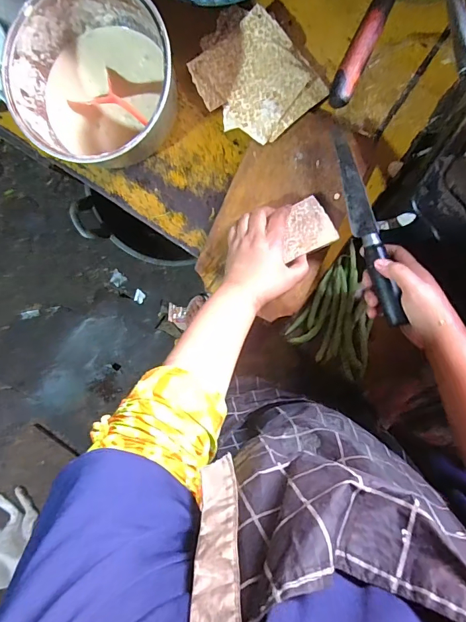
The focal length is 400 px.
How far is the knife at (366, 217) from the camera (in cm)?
47.6
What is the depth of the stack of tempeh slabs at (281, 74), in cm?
52.3
